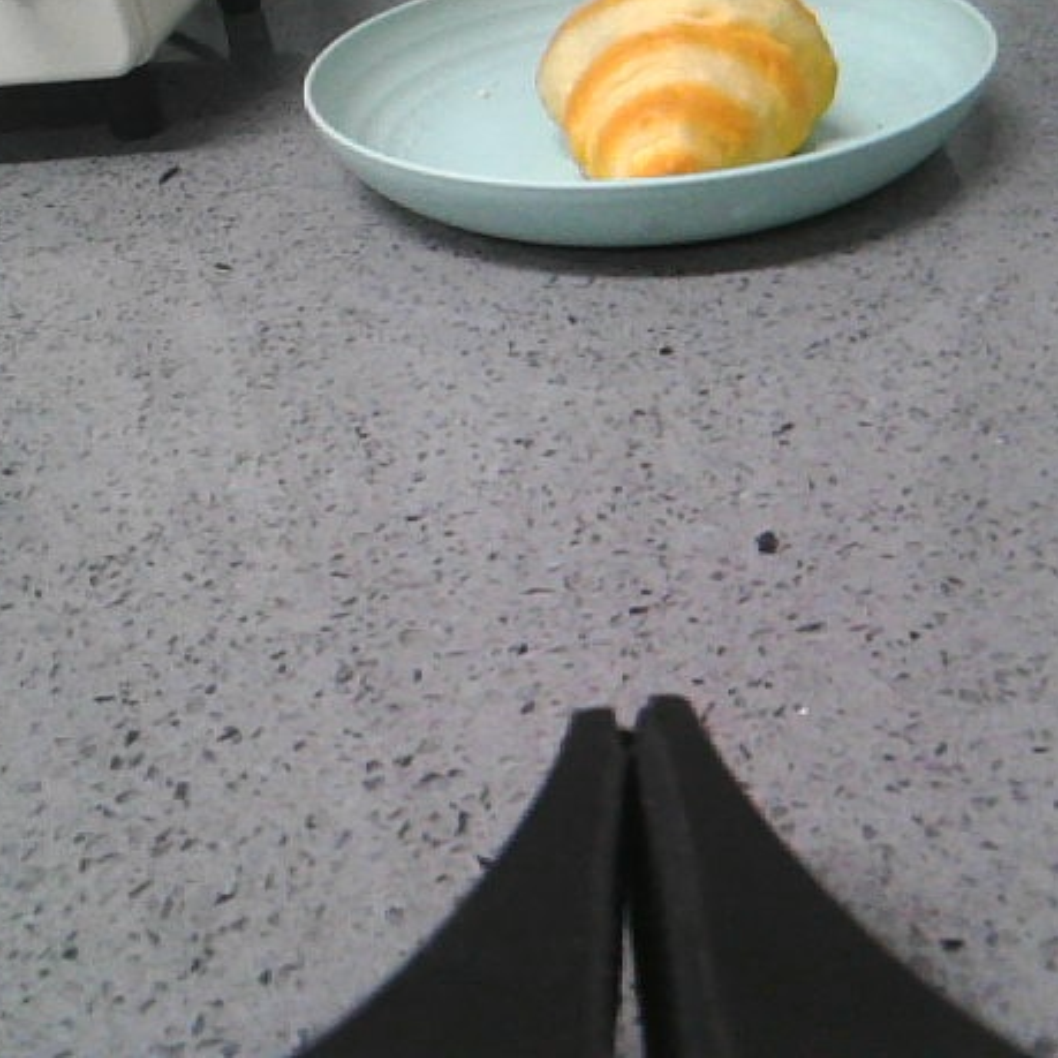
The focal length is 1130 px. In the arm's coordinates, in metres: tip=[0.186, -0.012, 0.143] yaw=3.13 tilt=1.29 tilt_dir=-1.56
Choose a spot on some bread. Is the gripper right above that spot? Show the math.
Bread: pixel (688, 63)
Going straight down, the gripper lands at: (675, 978)
Gap right in the image ~ 0.017 m
Gap up in the image ~ 0.220 m
Image right, in the arm's axes = (cos(yaw), sin(yaw)) = (cos(3.13), sin(3.13)) = (-1.000, 0.012)
Image up, in the arm's axes = (-sin(yaw), cos(yaw)) = (-0.012, -1.000)
Move = gap right * image right + gap up * image up = 0.017 * (-1.000, 0.012) + 0.220 * (-0.012, -1.000) = (-0.020, -0.220) m
New position = tip + move = (0.186, -0.012) + (-0.020, -0.220) = (0.166, -0.232) m
Distance to move = sqrt((-0.020)**2 + (-0.220)**2) = 0.221 m
Lined up (within 0.02 m)? 0.221 >= 0.02, so no
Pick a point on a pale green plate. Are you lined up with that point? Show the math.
Pale green plate: pixel (448, 139)
Going straight down, the gripper lands at: (675, 978)
Gap right in the image ~ -0.057 m
Gap up in the image ~ 0.273 m
Image right, in the arm's axes = (cos(yaw), sin(yaw)) = (cos(3.13), sin(3.13)) = (-1.000, 0.012)
Image up, in the arm's axes = (-sin(yaw), cos(yaw)) = (-0.012, -1.000)
Move = gap right * image right + gap up * image up = -0.057 * (-1.000, 0.012) + 0.273 * (-0.012, -1.000) = (0.054, -0.274) m
New position = tip + move = (0.186, -0.012) + (0.054, -0.274) = (0.240, -0.286) m
Distance to move = sqrt(0.054**2 + (-0.274)**2) = 0.279 m
Lined up (within 0.02 m)? 0.279 >= 0.02, so no
